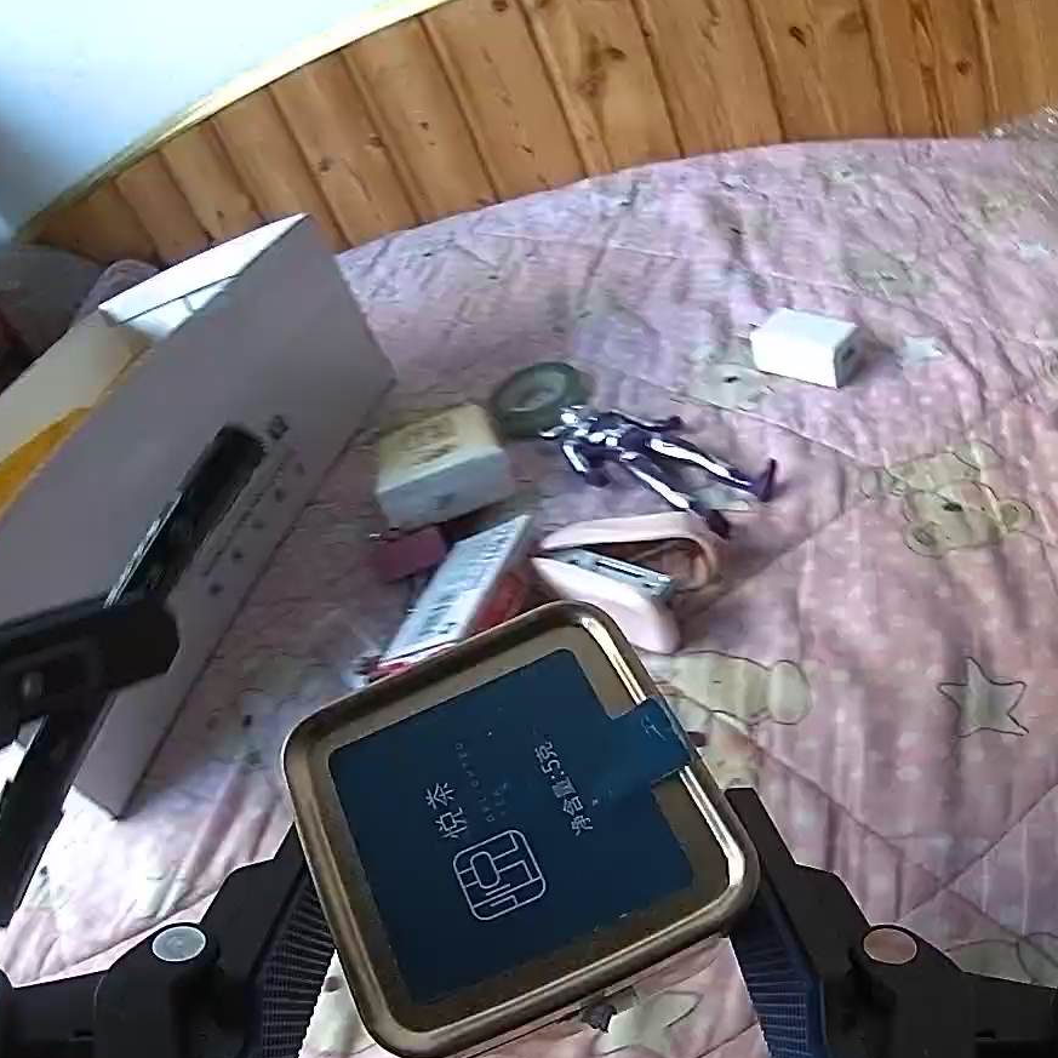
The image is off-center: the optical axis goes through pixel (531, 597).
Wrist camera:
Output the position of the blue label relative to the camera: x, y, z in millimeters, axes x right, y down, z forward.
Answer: (-3, 24, 82)
